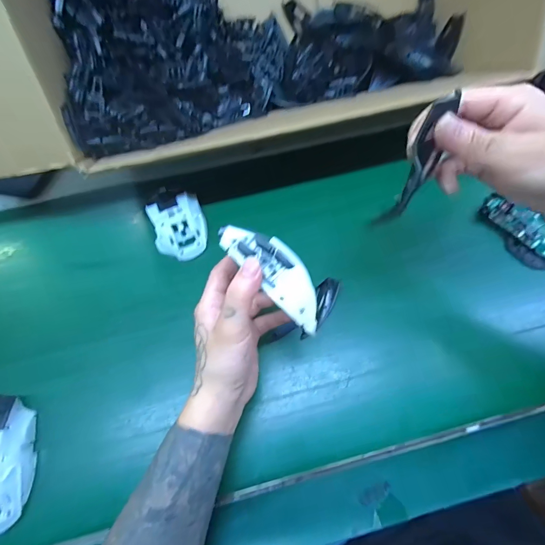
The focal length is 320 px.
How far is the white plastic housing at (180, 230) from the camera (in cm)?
40.4
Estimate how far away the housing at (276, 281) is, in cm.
24.8
